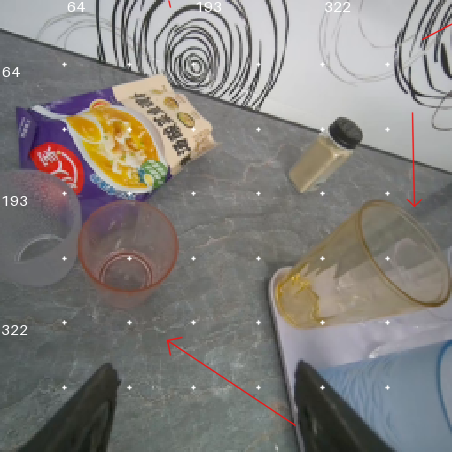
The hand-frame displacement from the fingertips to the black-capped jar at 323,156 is 0.17 m to the right, 0.01 m up and 0.29 m forward.
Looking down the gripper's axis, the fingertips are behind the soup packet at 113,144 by 0.26 m.
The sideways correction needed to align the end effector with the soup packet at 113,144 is 0.11 m to the left.
